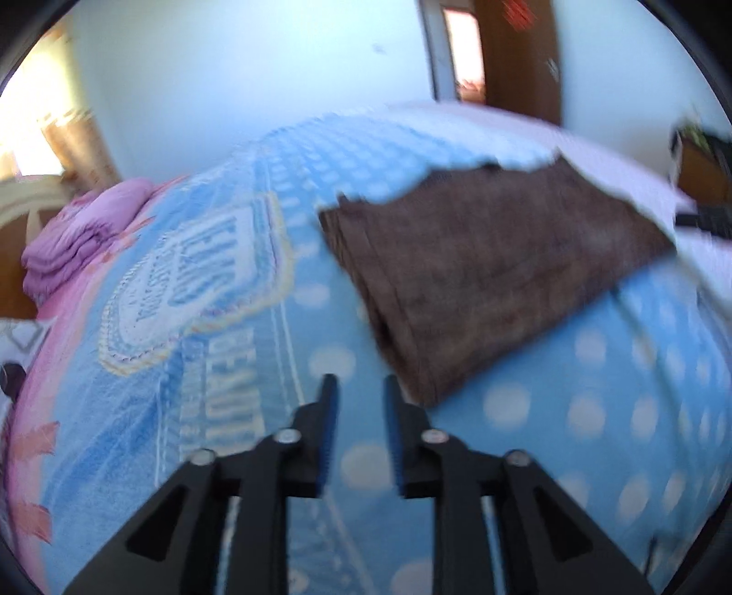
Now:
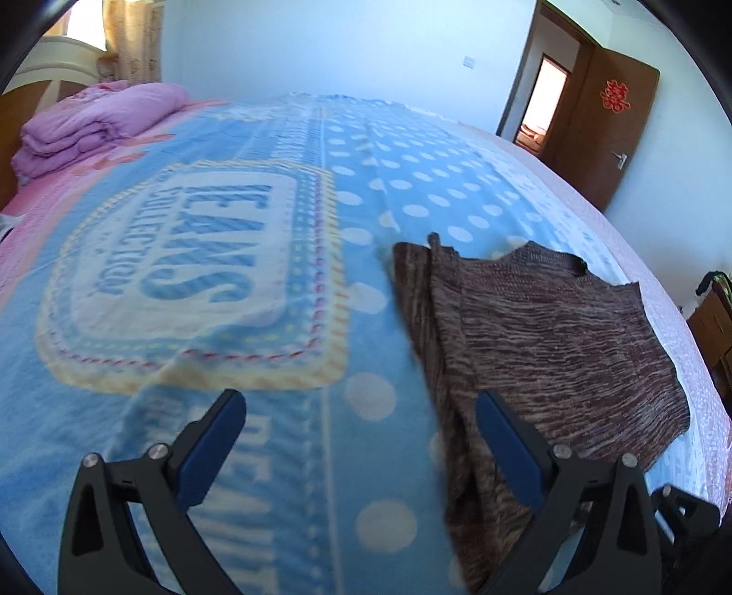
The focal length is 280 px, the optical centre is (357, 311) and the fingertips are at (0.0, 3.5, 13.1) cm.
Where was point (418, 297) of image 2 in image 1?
[336, 235]
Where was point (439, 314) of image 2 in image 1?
[347, 238]
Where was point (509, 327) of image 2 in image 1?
[414, 225]
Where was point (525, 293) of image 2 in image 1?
[431, 201]
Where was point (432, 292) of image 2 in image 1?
[341, 228]
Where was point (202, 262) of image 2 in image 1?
[203, 276]
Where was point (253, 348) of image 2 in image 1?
[241, 300]
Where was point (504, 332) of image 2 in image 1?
[409, 229]
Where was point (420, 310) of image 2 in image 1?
[338, 241]
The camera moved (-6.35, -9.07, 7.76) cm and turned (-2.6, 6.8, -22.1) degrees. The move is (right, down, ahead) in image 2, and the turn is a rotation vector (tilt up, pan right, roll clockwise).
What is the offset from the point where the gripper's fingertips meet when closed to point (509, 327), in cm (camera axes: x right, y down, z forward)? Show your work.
Same point in image 1: (414, 225)
Lens distortion: too large to triangulate
Depth by eye ≈ 19.9 cm
Right of the camera ≈ 12.1 cm
Down from the camera ≈ 1.2 cm
Offset = (right, down, depth) - fingertips = (12.1, 1.2, 19.9) - (0.0, 3.5, 13.1) = (12.1, -2.3, 6.8) cm
Between the fingers? no
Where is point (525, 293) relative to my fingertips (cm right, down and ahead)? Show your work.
Same point in image 1: (431, 201)
Lens distortion: too large to triangulate
Depth by eye ≈ 22.9 cm
Right of the camera ≈ 15.8 cm
Down from the camera ≈ -1.7 cm
Offset = (right, down, depth) - fingertips = (15.8, -1.7, 22.9) - (0.0, 3.5, 13.1) = (15.8, -5.2, 9.8) cm
Between the fingers? no
